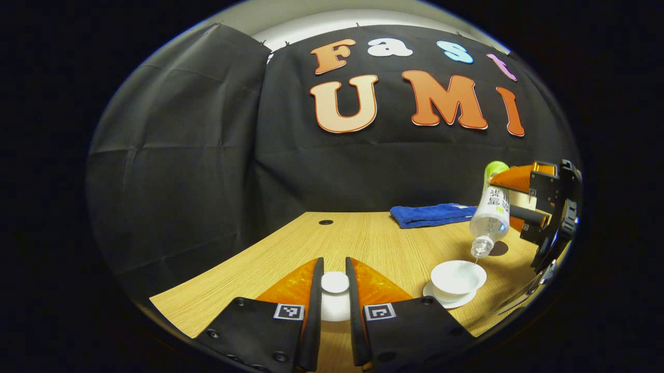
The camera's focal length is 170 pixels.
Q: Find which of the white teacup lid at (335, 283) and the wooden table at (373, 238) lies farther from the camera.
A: The wooden table
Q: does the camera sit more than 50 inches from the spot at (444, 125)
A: Nope
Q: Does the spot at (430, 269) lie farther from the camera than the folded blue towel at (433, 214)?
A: Nope
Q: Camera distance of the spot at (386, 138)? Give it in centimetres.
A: About 64.5 centimetres
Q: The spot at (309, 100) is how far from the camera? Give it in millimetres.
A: About 724 millimetres
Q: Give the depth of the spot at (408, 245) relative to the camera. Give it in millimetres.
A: About 395 millimetres
